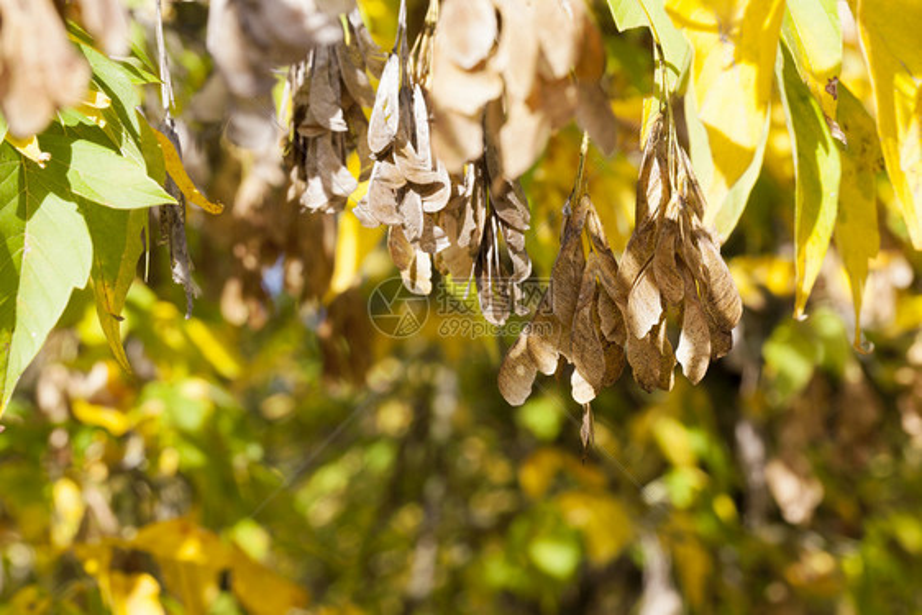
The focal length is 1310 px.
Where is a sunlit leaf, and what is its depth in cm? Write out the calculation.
Pixel: (811, 179)
Opposite edges: (785, 48), (801, 314)
Span in the image = √((801 − 785)² + (314 − 48)²) = 266 px
Actual span ≈ 8.0 cm
Depth = focal length × actual span ÷ span in the image = 1310 × 8.0 ÷ 266 = 39.4 cm
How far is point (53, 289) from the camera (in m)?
0.356
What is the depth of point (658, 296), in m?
0.349
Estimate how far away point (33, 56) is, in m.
0.294
